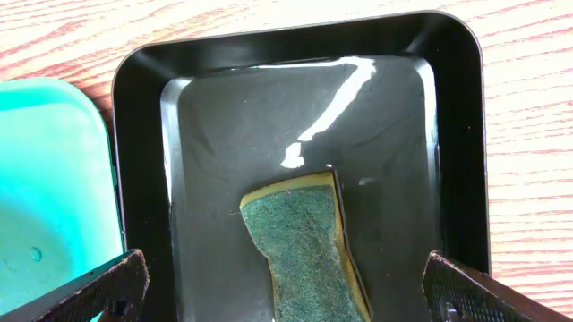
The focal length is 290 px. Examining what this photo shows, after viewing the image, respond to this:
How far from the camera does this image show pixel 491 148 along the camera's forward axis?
0.174 metres

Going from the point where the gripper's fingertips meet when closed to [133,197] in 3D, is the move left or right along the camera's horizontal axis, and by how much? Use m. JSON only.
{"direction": "left", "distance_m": 0.086}

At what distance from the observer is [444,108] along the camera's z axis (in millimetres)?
165

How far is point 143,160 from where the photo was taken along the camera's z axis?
0.578 feet

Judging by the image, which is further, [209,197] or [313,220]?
[209,197]

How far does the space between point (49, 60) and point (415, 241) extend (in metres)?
0.281

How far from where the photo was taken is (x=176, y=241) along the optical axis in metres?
0.195

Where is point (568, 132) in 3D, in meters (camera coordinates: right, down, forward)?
(0.167, -0.016, 0.169)

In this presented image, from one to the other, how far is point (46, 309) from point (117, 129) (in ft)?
0.393

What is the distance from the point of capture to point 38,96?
0.652ft

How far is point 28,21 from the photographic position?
0.687 ft

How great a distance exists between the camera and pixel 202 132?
0.628 ft

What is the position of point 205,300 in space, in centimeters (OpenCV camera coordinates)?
(-5.3, 9.5, 19.5)

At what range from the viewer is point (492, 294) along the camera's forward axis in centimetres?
6.5

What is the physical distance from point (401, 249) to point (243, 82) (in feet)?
0.474

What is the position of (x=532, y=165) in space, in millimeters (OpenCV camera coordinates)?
(148, 4, 172)

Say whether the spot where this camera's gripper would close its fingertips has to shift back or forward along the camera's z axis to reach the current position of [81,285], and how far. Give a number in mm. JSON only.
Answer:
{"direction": "back", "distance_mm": 27}

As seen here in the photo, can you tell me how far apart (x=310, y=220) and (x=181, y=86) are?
12.0 centimetres

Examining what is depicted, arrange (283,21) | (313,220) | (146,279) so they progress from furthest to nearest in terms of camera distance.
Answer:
1. (283,21)
2. (313,220)
3. (146,279)

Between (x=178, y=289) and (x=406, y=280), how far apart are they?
14.8cm

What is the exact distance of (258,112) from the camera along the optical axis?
7.34 inches

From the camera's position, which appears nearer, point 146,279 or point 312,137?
point 146,279

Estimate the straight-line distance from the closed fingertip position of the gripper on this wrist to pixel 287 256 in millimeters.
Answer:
71

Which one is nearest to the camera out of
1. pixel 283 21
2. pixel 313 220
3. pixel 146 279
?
pixel 146 279

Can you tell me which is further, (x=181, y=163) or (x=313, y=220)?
(x=181, y=163)

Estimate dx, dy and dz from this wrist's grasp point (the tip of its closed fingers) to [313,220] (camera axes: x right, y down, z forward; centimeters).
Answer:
(1.7, -0.2, 6.4)

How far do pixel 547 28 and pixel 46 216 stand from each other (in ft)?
1.152
